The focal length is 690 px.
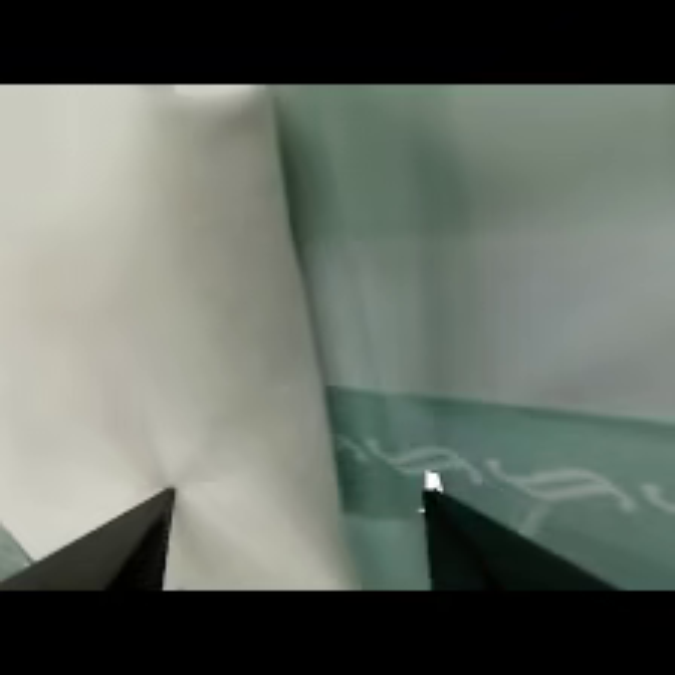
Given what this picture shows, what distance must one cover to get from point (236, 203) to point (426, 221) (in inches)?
2.02

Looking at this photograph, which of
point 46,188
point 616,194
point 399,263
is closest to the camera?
point 616,194

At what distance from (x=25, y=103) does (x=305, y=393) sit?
0.373 feet

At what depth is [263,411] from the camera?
19.9 cm

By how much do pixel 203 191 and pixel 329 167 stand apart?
0.122 ft

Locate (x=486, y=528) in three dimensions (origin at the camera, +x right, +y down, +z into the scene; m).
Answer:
(0.046, 0.037, 0.165)

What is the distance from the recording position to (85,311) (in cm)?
21.3

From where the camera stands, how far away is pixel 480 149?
0.454ft

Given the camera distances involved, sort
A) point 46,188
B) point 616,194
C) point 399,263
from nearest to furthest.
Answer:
point 616,194
point 399,263
point 46,188

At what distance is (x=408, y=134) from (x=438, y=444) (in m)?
0.077

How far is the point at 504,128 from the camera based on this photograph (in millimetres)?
134

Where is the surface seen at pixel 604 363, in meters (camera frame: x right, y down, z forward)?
(0.064, -0.003, 0.142)

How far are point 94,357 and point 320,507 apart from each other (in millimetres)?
85

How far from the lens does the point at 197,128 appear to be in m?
0.172

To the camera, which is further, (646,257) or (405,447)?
(405,447)

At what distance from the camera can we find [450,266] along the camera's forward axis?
153 mm

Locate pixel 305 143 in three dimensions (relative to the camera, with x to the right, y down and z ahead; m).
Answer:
(0.003, -0.054, 0.161)

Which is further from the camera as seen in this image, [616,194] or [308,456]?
[308,456]

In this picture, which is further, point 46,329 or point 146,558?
point 46,329

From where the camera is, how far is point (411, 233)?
155mm

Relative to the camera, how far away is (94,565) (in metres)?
0.142

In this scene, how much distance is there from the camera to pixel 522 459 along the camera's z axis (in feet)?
0.537

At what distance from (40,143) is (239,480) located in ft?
0.372
